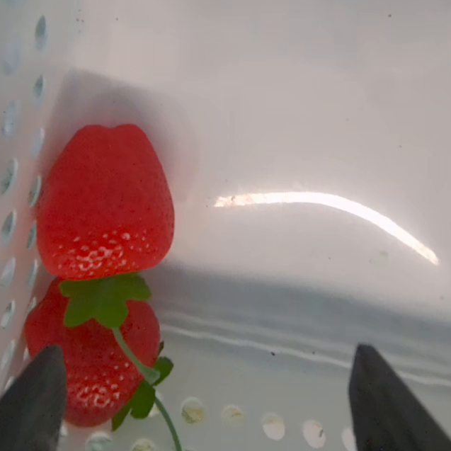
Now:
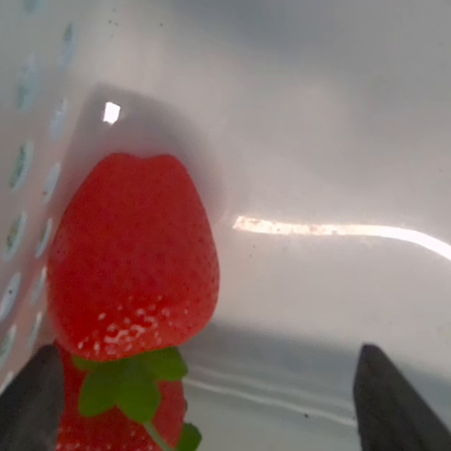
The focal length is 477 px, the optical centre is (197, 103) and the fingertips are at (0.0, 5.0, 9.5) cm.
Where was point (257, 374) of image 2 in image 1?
[226, 316]
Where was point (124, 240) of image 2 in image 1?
[93, 184]
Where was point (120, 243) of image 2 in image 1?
[89, 187]
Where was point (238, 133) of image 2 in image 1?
[186, 104]
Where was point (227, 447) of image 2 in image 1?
[206, 384]
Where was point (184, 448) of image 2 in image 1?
[157, 367]
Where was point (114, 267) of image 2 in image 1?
[85, 204]
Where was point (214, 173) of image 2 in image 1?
[171, 140]
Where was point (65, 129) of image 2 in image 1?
[47, 105]
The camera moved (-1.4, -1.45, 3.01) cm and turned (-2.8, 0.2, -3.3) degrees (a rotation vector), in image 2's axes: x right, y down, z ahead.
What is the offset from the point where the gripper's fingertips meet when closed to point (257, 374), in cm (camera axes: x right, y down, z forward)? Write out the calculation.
In image 1: (226, 316)
Lens distortion: small
Corrected for the turn = (226, 316) rotated by (2.8, -0.2, 3.3) degrees = (212, 290)
Parallax in y = 290 − 374 = -84 px
Pixels from centre = 290 − 103 = 187 px
Depth = (focal length × move down − pixels from centre × move ahead) ÷ parallax = (477 × (-1.45) − 187 × 3.01) ÷ (-84) = (-691.65 − 562.87) ÷ (-84) = -1254.52 ÷ (-84) = 14.9 cm
Right of the camera ≈ 1.9 cm
Down from the camera ≈ 7.9 cm
Offset = (right, down, depth) − fingertips = (1.9, 7.9, 14.9) − (0.0, 5.0, 9.5) = (1.9, 2.9, 5.4) cm
Between the fingers? no
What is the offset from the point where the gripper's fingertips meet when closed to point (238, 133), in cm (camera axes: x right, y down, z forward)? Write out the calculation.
In image 1: (186, 104)
Lens distortion: small
Corrected for the turn = (186, 104) rotated by (2.8, -0.2, 3.3) degrees = (185, 80)
Parallax in x = 185 − 238 = -53 px
Pixels from centre = 185 − 197 = -12 px
Depth = (focal length × move right − pixels from centre × move ahead) ÷ parallax = (477 × (-1.4) − (-12) × 3.01) ÷ (-53) = (-667.8 − (-36.12)) ÷ (-53) = -631.68 ÷ (-53) = 11.9 cm
Right of the camera = (x − centre x) × depth ÷ focal length = (238 − 197) × 11.9 ÷ 477 = 1.0 cm
Down from the camera = (y − centre y) × depth ÷ focal length = (133 − 103) × 11.9 ÷ 477 = 0.7 cm
Offset = (right, down, depth) − fingertips = (1.0, 0.7, 11.9) − (0.0, 5.0, 9.5) = (1.0, -4.3, 2.4) cm
Between the fingers? no
